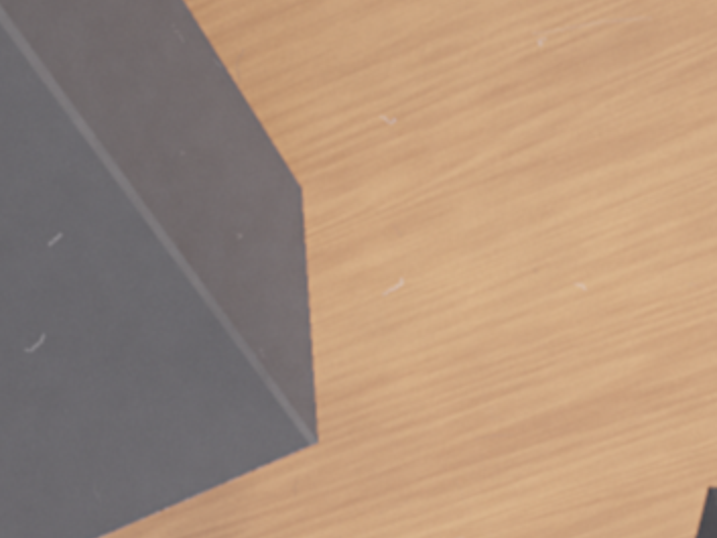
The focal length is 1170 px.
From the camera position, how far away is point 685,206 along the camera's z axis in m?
0.214

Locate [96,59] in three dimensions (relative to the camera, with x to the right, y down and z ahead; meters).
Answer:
(-0.030, -0.024, 0.134)

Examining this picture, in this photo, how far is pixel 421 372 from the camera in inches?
9.06

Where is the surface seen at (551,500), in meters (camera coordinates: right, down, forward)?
(0.042, 0.050, 0.252)

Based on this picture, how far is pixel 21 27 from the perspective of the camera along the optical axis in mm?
117

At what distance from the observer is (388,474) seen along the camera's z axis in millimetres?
244

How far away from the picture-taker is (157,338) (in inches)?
5.39

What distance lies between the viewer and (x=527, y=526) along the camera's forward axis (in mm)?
256

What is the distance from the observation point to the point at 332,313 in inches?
8.70

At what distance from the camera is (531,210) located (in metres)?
0.212

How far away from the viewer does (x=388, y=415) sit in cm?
23.6
